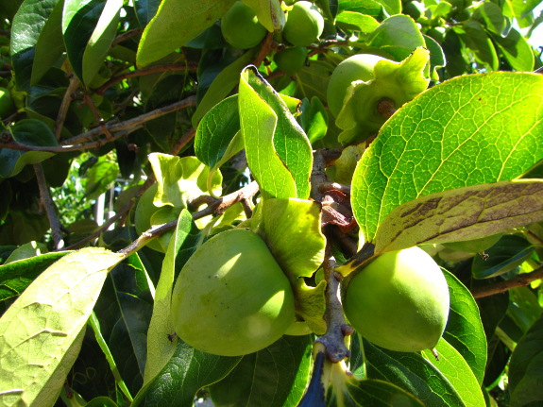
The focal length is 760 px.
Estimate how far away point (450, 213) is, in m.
0.282
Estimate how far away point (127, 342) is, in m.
0.395
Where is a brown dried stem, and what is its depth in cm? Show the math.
Position in the image: (146, 72)
Edge pixels: (95, 91), (195, 63)
Size in pixels = √((195 − 95)² + (91 − 63)²) = 104 px
Real size ≈ 8.8 cm
Depth = focal length × real size / size in pixels = 760 × 8.8 / 104 = 64.3 cm
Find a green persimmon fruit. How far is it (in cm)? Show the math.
Position in the image: (232, 296)
Edge pixels: (211, 352), (256, 233)
Size in pixels = √((256 − 211)² + (352 − 233)²) = 127 px
Real size ≈ 4.8 cm
Depth = focal length × real size / size in pixels = 760 × 4.8 / 127 = 28.7 cm
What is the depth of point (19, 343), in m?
0.304
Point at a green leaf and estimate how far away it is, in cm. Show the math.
Position in the image: (162, 304)
Edge pixels: (145, 383), (183, 210)
Size in pixels = √((183 − 145)² + (383 − 210)²) = 177 px
Real size ≈ 7.4 cm
Depth = focal length × real size / size in pixels = 760 × 7.4 / 177 = 31.8 cm
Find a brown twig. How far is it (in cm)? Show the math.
Position in the image: (334, 313)
Edge pixels: (329, 244), (337, 362)
Size in pixels = √((337 − 329)² + (362 − 244)²) = 118 px
Real size ≈ 4.2 cm
Depth = focal length × real size / size in pixels = 760 × 4.2 / 118 = 27.1 cm
